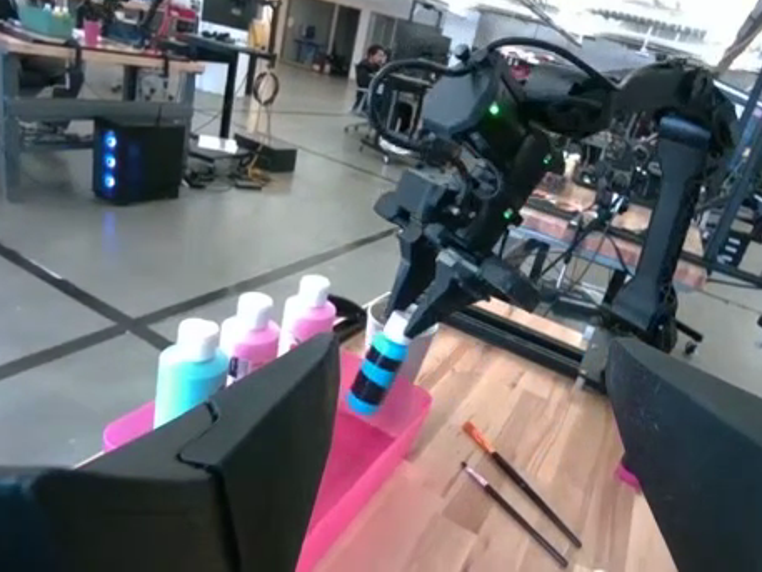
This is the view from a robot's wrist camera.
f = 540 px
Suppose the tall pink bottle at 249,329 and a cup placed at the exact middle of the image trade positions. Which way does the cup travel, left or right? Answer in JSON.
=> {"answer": "left"}
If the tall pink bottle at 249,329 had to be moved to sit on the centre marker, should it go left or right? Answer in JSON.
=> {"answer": "right"}
